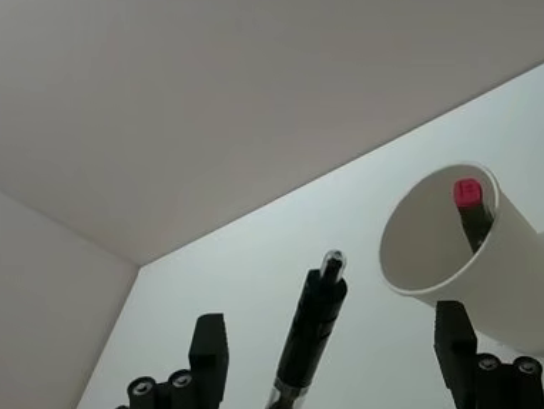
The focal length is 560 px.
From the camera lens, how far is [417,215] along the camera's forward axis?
365 mm

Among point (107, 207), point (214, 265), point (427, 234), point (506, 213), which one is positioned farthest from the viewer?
point (107, 207)

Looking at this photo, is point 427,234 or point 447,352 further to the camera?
point 427,234

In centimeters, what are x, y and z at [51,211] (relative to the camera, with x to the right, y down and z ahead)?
(-35.7, 1.0, 94.6)

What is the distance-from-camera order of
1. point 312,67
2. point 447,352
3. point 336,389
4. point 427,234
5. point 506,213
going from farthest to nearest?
point 312,67
point 336,389
point 427,234
point 506,213
point 447,352

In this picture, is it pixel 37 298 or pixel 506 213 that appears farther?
pixel 37 298

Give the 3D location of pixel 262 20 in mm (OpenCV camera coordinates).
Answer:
(-9, -180, 541)

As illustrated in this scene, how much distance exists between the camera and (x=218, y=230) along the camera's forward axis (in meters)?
0.849

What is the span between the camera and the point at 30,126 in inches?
30.01

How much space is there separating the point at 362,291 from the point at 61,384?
580 mm

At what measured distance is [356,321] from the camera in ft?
1.688

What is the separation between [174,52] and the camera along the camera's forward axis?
1.971 feet

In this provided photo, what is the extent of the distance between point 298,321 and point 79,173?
72.4 centimetres

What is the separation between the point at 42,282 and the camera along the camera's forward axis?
2.997 feet

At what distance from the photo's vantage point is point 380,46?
53.1cm

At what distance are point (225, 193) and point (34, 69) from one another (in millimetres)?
281

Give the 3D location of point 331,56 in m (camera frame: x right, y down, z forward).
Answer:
(0.060, -0.150, 0.556)

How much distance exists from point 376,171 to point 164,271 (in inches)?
17.44

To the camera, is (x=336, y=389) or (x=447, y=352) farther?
(x=336, y=389)

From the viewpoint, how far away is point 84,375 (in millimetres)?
923

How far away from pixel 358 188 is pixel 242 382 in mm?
240

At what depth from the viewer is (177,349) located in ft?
2.467

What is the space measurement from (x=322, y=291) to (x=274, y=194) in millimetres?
598
